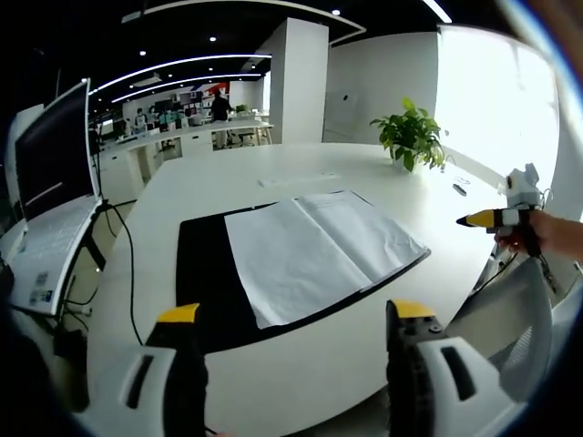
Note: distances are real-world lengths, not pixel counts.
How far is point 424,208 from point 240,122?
2969mm

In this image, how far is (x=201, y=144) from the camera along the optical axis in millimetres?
2016

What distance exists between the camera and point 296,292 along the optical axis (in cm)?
26.7

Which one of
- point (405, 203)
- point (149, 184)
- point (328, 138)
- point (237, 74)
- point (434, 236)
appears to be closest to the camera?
point (434, 236)

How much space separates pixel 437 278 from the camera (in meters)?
0.283

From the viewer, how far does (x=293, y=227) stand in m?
0.398

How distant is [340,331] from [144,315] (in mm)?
292

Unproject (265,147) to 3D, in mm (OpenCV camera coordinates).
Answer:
(-167, -421, 1067)

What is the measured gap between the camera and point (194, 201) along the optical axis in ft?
1.616

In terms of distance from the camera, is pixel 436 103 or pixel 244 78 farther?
pixel 244 78

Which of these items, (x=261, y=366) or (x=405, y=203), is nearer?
(x=261, y=366)

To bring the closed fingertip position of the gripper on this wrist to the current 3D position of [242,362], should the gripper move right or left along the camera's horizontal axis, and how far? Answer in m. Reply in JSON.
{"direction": "left", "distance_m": 0.065}

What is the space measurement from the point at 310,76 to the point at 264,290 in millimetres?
3124

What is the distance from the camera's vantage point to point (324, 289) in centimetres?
27.0

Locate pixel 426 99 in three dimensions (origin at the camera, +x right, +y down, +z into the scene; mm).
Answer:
(1734, -1554, 1691)

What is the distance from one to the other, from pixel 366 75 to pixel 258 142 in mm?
2354

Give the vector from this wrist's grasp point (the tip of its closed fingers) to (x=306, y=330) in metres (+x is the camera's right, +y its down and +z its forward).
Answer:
(0.013, 0.088, 0.106)

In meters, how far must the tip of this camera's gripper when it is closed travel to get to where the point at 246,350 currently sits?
0.143

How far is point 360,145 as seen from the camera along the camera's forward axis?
131.6cm

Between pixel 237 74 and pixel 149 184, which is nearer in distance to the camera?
pixel 149 184

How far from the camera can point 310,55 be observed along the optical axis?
2150 millimetres

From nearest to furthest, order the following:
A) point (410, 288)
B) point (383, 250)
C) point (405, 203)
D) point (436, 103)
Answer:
1. point (410, 288)
2. point (383, 250)
3. point (405, 203)
4. point (436, 103)

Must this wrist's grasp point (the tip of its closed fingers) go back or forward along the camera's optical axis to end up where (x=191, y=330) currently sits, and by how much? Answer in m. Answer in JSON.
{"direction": "back", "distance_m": 0.047}

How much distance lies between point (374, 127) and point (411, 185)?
7.994ft

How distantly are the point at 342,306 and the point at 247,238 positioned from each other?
0.713 feet

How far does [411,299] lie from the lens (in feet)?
0.832

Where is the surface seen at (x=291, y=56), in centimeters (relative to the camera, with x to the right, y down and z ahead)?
(-4.2, -237.4, 207.7)
